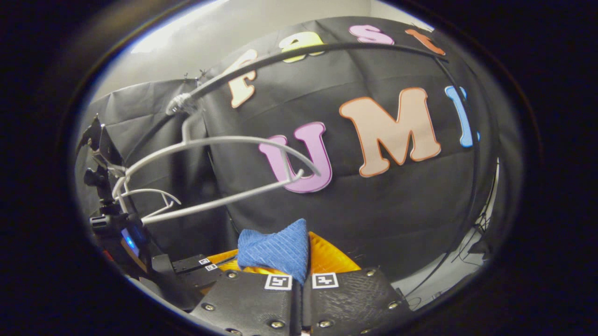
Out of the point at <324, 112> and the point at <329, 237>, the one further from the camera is the point at <329, 237>.
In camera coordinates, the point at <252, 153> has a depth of 0.654m.
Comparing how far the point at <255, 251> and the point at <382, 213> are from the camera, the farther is the point at <382, 213>.
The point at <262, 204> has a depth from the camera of 0.704m.
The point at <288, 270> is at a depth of 0.074m.
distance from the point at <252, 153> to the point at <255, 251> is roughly 0.614m
